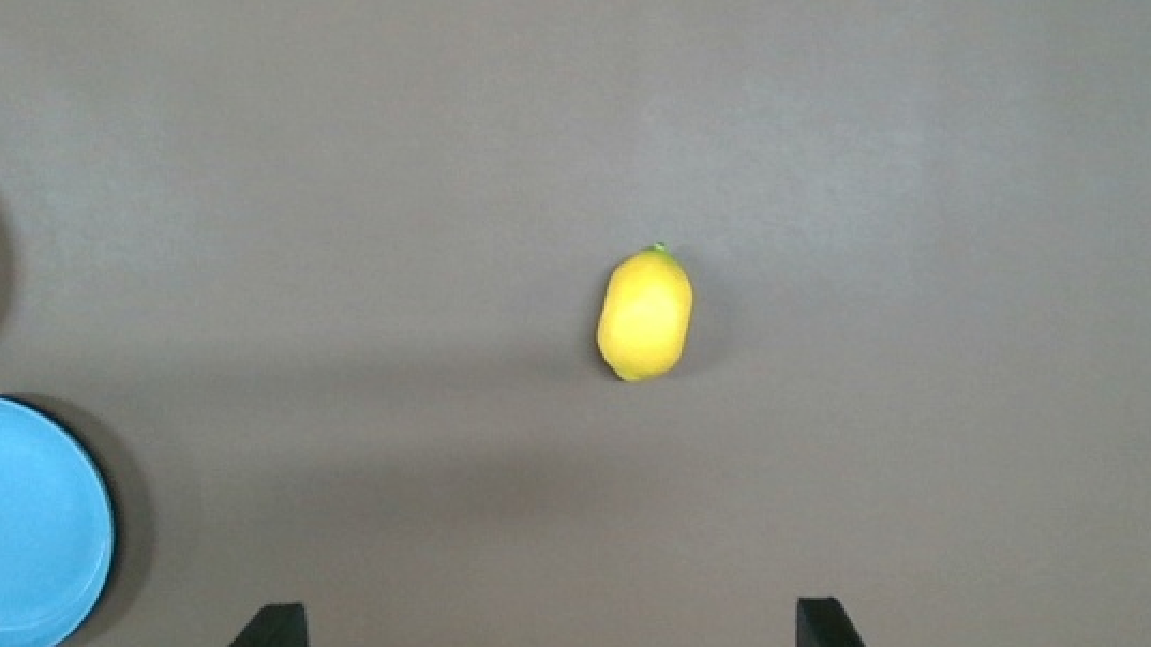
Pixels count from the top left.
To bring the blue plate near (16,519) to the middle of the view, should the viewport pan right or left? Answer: left
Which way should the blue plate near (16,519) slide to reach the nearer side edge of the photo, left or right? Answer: left
